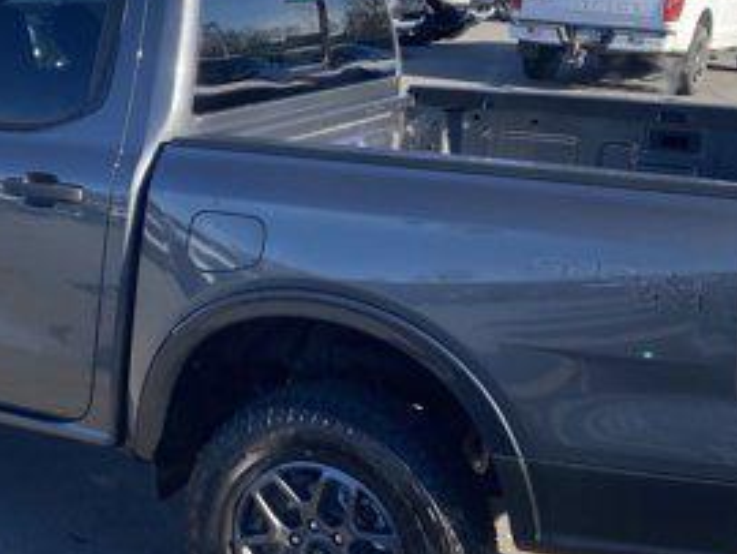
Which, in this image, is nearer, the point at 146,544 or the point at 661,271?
the point at 661,271

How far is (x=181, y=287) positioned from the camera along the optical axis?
3.39 meters

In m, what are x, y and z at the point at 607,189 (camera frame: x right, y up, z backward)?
(0.52, 0.20, -3.06)

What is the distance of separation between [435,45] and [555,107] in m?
16.3

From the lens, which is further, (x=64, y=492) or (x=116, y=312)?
(x=64, y=492)

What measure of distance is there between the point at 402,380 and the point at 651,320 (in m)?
0.70

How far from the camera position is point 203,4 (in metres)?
3.67

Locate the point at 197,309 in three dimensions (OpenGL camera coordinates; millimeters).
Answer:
(-431, -83, -3373)

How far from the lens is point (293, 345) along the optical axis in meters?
3.53

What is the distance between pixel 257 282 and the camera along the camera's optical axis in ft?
10.8

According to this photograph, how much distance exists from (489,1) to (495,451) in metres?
20.7

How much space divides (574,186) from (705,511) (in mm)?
769

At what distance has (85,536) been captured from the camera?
4206mm

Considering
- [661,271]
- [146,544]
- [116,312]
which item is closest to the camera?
[661,271]

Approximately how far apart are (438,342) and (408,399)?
1.13 ft

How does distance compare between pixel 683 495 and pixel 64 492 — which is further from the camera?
pixel 64 492

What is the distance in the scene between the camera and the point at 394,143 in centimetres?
466

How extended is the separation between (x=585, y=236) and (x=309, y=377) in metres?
0.86

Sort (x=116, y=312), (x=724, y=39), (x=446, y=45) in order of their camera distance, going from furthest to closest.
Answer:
(x=446, y=45) > (x=724, y=39) > (x=116, y=312)

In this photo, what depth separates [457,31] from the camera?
20597 millimetres

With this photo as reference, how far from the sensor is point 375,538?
11.1ft

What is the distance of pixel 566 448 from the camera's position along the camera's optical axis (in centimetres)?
314

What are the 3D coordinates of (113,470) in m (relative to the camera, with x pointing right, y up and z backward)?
(-0.91, -0.69, -4.72)
